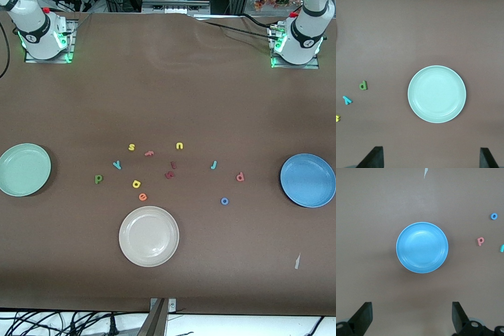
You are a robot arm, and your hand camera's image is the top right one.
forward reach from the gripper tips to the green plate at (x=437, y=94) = 41 cm
